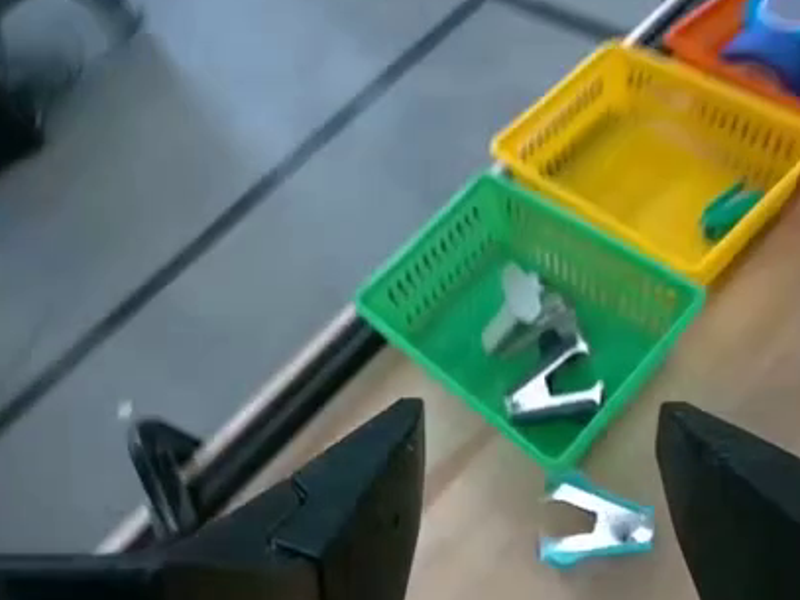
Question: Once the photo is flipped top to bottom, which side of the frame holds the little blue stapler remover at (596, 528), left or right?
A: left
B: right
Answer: B

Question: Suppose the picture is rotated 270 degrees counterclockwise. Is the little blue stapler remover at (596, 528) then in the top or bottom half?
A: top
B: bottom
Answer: B

